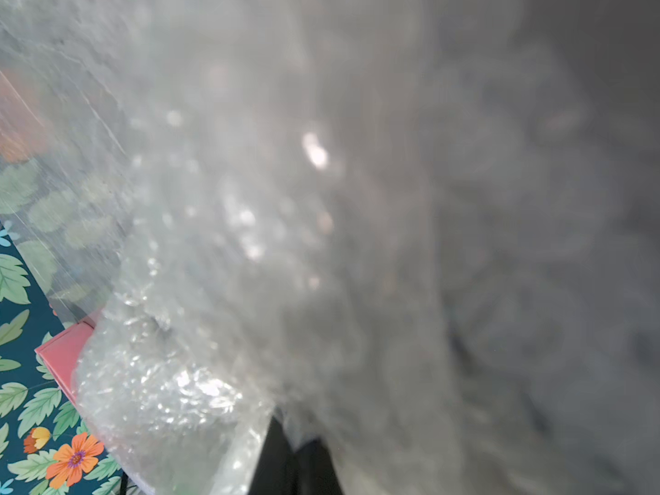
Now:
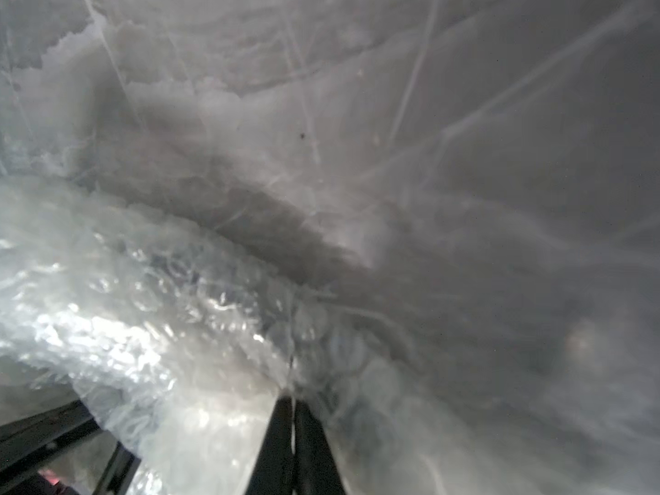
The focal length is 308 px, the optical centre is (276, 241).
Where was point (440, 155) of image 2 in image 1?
out of view
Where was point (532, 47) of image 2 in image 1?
out of view
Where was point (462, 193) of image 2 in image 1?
out of view
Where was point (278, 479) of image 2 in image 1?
on the gripper
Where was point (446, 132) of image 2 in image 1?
out of view
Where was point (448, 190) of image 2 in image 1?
out of view
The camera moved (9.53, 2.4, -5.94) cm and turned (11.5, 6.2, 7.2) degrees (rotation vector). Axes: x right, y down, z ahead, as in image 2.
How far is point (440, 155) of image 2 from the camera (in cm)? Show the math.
Same point in image 1: out of view, so can't triangulate
Depth ~ 6.0 cm
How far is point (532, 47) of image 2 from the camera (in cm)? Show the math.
Same point in image 1: out of view, so can't triangulate
Depth ~ 4.9 cm
